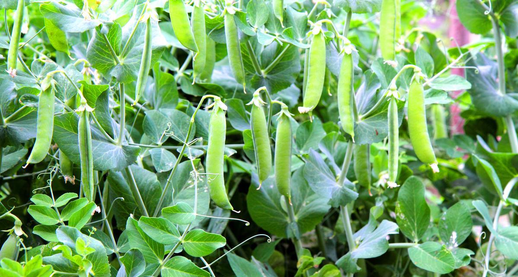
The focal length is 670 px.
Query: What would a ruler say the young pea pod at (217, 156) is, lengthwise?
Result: It measures roughly 0.072 metres.
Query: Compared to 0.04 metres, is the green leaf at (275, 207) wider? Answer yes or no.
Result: yes
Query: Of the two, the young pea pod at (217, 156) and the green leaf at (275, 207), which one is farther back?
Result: The more distant is the green leaf.
